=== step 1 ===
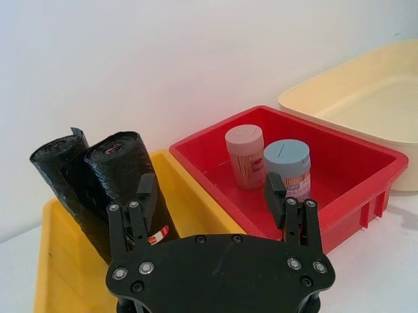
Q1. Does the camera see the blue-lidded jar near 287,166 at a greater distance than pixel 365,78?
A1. no

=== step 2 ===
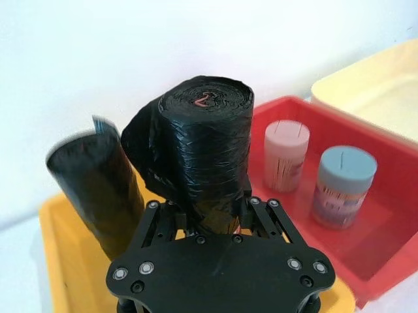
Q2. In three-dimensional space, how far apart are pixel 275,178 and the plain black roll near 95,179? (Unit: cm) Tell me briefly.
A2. Close to 22.3 cm.

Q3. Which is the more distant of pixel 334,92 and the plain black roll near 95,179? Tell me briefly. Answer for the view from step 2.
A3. Pixel 334,92 is further away.

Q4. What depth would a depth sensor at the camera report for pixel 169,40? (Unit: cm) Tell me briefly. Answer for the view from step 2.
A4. Somewhere near 33.8 cm.

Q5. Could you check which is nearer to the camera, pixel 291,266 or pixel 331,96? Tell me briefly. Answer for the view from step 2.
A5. Going with pixel 291,266.

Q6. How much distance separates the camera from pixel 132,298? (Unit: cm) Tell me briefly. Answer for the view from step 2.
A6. Maybe 8.9 cm.

